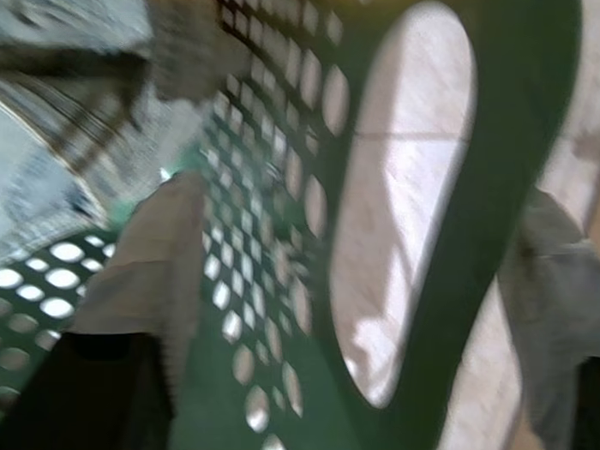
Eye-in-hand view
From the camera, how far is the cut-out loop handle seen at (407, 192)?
Approximately 0.512m.
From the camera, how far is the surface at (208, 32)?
Approximately 0.270m.
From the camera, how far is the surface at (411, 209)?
Approximately 0.518m.
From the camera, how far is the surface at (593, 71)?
Approximately 0.508m.
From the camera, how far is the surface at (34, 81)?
Approximately 0.261m.
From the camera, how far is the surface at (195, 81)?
Approximately 0.278m.
